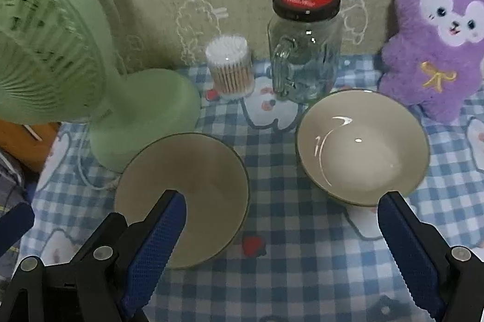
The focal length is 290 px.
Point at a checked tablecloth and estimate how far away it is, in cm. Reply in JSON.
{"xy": [312, 287], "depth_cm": 23.3}
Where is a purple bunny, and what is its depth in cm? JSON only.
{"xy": [441, 42], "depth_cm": 27.7}
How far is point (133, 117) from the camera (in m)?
0.338
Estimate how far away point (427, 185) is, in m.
0.286
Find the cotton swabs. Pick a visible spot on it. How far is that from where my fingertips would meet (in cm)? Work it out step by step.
Where the fingertips would meet: at (284, 197), depth: about 12.9 cm
Cotton swabs: at (231, 65), depth: about 33.1 cm
Forward = object depth - fingertip depth = 33.1 - 12.9 = 20.2 cm
Right of the fingertips: about -6.1 cm
Down from the fingertips: about -9.9 cm
Distance = sqrt(forward^2 + right^2 + down^2) = sqrt(20.2^2 + (-6.1)^2 + (-9.9)^2) = 23.3 cm
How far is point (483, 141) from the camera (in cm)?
31.1
